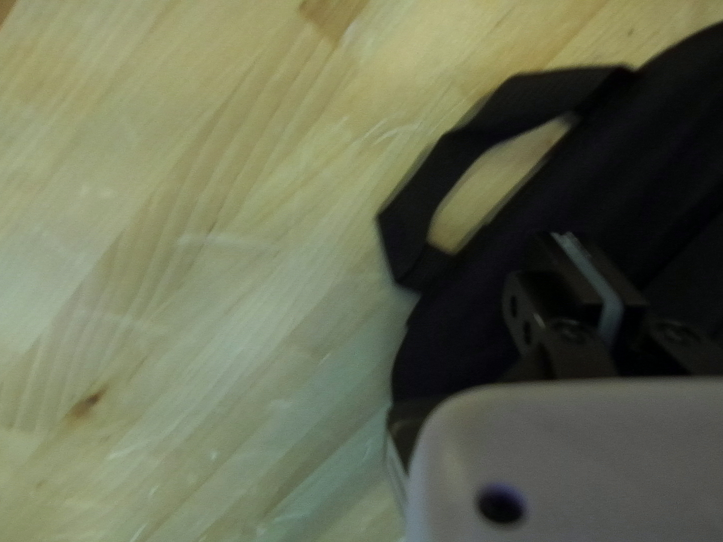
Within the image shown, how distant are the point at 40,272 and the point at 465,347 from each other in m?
0.17

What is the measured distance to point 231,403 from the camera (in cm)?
24.7

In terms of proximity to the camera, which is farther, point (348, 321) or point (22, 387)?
point (348, 321)

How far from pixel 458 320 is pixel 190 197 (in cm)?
12.8

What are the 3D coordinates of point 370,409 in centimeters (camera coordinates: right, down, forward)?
(0.5, 7.5, 28.9)

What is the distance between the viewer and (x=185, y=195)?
179 mm

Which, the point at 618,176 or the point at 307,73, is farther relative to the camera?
the point at 618,176

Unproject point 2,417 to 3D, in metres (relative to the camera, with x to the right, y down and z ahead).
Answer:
(-0.142, 0.058, 0.205)

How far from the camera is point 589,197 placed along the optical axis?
0.22 m

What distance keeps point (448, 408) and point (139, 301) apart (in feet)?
0.48

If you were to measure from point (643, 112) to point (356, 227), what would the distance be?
0.12 m

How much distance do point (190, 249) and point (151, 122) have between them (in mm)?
49

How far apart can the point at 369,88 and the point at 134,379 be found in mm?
151

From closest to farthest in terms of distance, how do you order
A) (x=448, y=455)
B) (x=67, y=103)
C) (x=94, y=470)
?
(x=448, y=455) < (x=67, y=103) < (x=94, y=470)

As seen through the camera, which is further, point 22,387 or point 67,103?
point 22,387

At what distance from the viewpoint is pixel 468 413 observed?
0.288 feet

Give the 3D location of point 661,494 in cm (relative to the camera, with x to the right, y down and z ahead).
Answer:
(3.8, 2.8, 6.8)

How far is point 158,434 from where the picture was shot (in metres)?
0.24

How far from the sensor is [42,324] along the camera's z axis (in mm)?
188

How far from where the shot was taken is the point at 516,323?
0.509ft

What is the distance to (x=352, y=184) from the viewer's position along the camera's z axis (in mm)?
200

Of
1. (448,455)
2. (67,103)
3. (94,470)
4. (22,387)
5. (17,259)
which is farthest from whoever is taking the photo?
(94,470)

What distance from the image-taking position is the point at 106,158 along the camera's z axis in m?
0.16
